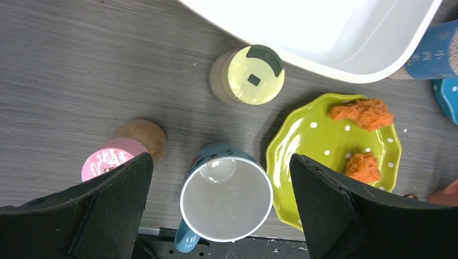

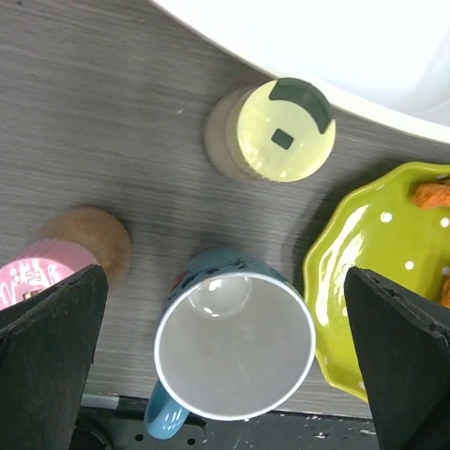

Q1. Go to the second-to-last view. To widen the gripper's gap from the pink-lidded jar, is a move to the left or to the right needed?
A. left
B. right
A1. B.

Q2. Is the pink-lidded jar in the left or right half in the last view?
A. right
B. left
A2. B.

